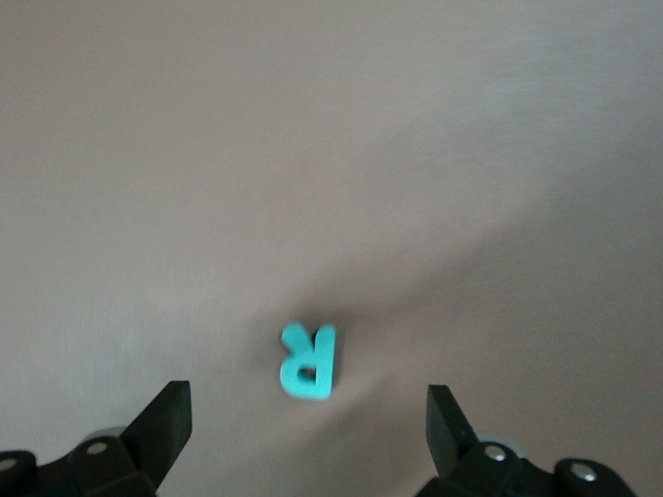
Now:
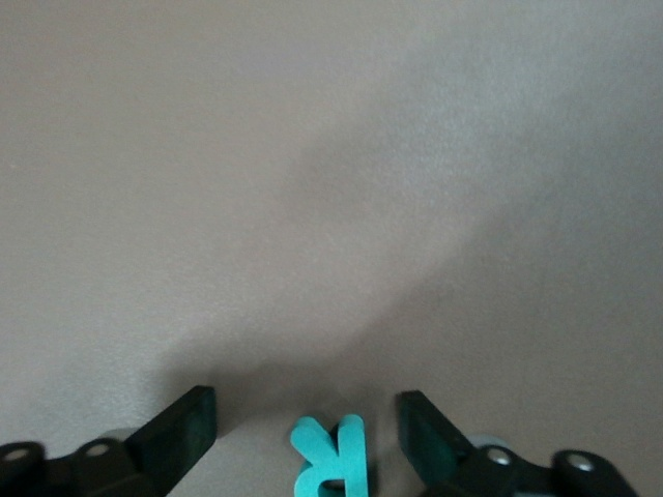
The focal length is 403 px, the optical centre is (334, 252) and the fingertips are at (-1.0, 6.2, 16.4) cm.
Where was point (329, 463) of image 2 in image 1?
[307, 356]
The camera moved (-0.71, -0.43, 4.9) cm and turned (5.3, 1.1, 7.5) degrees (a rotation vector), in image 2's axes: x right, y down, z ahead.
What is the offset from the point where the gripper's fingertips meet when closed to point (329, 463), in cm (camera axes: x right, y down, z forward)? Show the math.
Same point in image 1: (307, 356)
Lens distortion: small
Corrected for the turn = (307, 356) rotated by (-5.3, -1.1, -7.5) degrees = (315, 400)
Parallax in y = 400 - 463 = -63 px
Pixels from centre = 400 - 252 = 148 px
Depth = (focal length × move down - pixels from centre × move ahead) / parallax = (403 × (-0.43) - 148 × 4.9) / (-63) = (-173.29 - 725.2) / (-63) = -898.49 / (-63) = 14.3 cm
Right of the camera = (x - centre x) × depth / focal length = (329 - 334) × 14.3 / 403 = -0.2 cm
Down from the camera = (y - centre y) × depth / focal length = (463 - 252) × 14.3 / 403 = 7.5 cm
Offset = (right, down, depth) - fingertips = (-0.2, 7.5, 14.3) - (-1.0, 6.2, 16.4) = (0.8, 1.3, -2.1) cm
Between the fingers? maybe
